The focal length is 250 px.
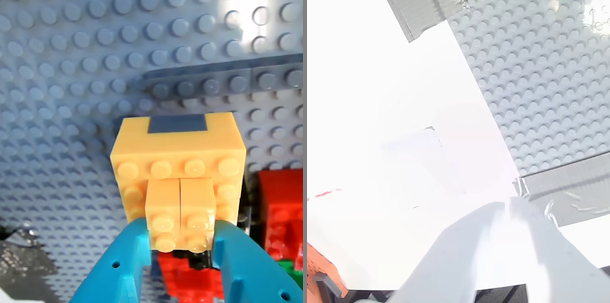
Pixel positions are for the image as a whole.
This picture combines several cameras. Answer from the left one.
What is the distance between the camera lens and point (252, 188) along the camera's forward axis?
10.0cm

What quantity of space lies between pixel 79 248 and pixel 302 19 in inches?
5.62

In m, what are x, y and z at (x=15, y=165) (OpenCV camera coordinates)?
(-0.057, 0.006, 0.113)

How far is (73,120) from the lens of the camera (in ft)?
0.318

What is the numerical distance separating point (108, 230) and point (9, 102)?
0.241ft

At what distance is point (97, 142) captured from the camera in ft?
0.331

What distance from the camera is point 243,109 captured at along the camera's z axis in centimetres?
8.4

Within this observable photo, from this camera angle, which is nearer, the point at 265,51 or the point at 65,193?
the point at 265,51

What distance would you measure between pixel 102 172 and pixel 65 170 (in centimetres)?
1.6

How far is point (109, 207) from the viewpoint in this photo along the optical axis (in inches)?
4.79

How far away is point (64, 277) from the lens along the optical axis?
164 mm

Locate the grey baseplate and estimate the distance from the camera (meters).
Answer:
(42, 95), 0.093 meters

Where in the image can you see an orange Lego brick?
(180, 176)

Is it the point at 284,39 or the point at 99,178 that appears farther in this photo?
the point at 99,178

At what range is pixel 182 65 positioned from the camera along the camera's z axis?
0.260 feet

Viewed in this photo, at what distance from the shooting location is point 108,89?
88mm

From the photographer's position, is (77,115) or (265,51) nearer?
(265,51)

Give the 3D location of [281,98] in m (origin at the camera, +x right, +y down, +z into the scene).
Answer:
(0.041, -0.017, 0.078)
